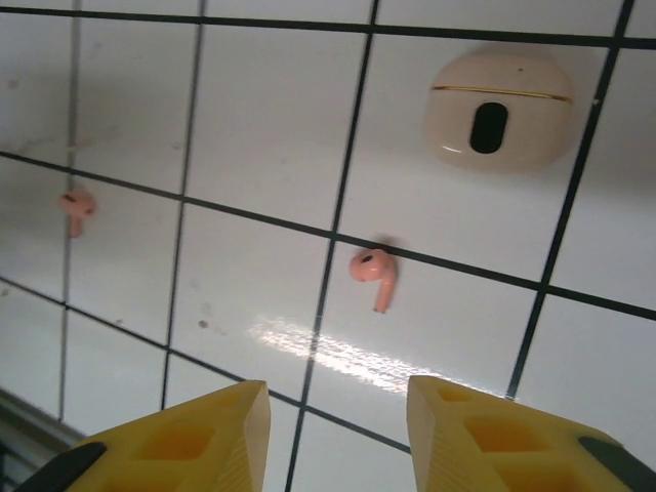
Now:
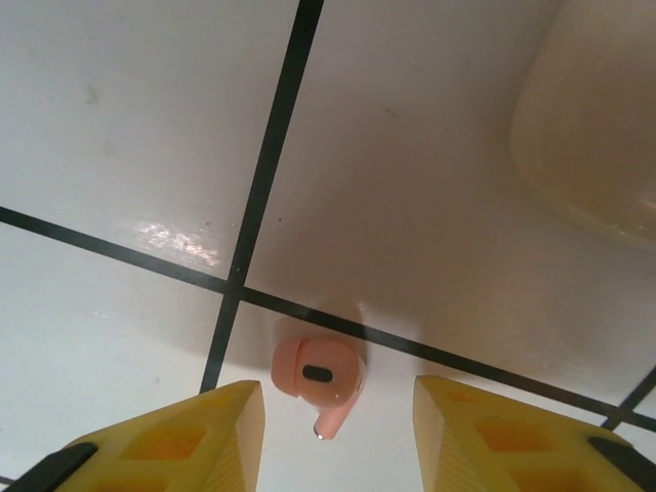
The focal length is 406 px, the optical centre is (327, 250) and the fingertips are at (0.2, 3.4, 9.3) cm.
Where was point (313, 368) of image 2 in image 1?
[365, 257]
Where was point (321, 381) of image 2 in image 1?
[368, 261]
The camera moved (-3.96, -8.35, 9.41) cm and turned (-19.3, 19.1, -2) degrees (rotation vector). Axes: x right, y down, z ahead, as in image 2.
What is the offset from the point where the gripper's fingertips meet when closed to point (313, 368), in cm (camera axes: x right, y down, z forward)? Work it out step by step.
In image 1: (365, 257)
Lens distortion: small
Without the rotation = (365, 257) rotated by (19.3, -19.1, 2) degrees = (227, 112)
Parallax in y = 112 - 368 = -256 px
Pixels from centre = 112 - 250 = -138 px
Depth = (focal length · move down - pixels from centre · move ahead) / parallax = (406 · (-8.35) - (-138) · 9.41) / (-256) = (-3390.1 - (-1298.58)) / (-256) = -2091.52 / (-256) = 8.2 cm
Right of the camera = (x - centre x) · depth / focal length = (313 - 327) · 8.2 / 406 = -0.3 cm
Down from the camera = (y - centre y) · depth / focal length = (368 - 250) · 8.2 / 406 = 2.4 cm
From the fingertips = (right, down, depth) - fingertips = (-0.3, 2.4, 8.2) - (0.2, 3.4, 9.3) = (-0.5, -1.0, -1.1) cm
Between the fingers? maybe
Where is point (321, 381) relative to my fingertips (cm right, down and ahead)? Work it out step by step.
In image 1: (368, 261)
Lens distortion: small
Without the rotation = (368, 261) rotated by (19.3, -19.1, 2) degrees = (230, 116)
Parallax in y = 116 - 381 = -265 px
Pixels from centre = 116 - 250 = -134 px
Depth = (focal length · move down - pixels from centre · move ahead) / parallax = (406 · (-8.35) - (-134) · 9.41) / (-265) = (-3390.1 - (-1260.94)) / (-265) = -2129.16 / (-265) = 8.0 cm
Right of the camera = (x - centre x) · depth / focal length = (321 - 327) · 8.0 / 406 = -0.1 cm
Down from the camera = (y - centre y) · depth / focal length = (381 - 250) · 8.0 / 406 = 2.6 cm
From the fingertips = (right, down, depth) - fingertips = (-0.1, 2.6, 8.0) - (0.2, 3.4, 9.3) = (-0.3, -0.8, -1.3) cm
Between the fingers? maybe
